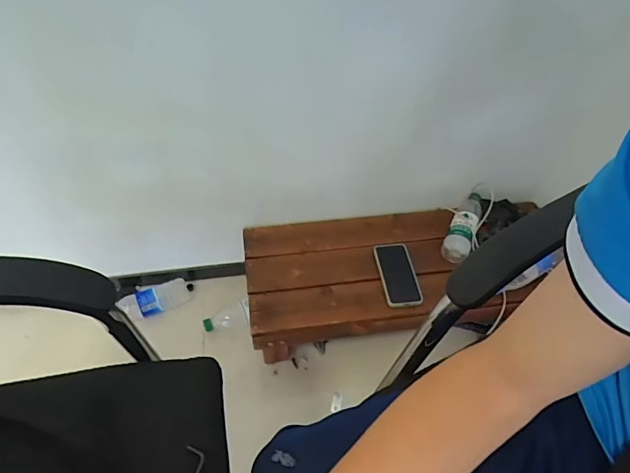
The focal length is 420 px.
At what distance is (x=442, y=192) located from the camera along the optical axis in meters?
1.05

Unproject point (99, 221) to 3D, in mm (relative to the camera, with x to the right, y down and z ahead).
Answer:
(-506, -35, 980)

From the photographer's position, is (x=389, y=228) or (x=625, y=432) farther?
(x=389, y=228)

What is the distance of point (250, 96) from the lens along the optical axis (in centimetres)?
69.3

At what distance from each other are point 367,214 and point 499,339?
764mm

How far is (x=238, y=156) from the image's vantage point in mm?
871

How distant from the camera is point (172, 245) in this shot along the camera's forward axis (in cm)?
106.5

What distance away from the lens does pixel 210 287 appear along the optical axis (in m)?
1.12

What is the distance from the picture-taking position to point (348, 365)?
3.327 feet

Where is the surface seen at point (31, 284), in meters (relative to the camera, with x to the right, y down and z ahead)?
(-0.257, 0.044, 0.379)

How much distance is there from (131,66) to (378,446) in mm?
707

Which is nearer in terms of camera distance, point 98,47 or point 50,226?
point 98,47

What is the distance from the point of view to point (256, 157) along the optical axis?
871mm

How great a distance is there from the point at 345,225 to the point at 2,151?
0.75 metres

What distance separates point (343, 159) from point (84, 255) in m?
0.67

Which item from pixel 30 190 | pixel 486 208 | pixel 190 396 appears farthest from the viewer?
pixel 486 208

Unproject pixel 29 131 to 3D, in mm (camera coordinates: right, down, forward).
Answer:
(-556, -204, 813)

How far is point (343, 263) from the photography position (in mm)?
980

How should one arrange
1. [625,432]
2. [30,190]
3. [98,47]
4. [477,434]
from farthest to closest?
[30,190] → [98,47] → [625,432] → [477,434]

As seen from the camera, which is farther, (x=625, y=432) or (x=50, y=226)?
(x=50, y=226)

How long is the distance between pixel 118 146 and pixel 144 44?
26.6cm

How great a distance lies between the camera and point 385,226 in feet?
3.47

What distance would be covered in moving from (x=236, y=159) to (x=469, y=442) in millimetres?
705
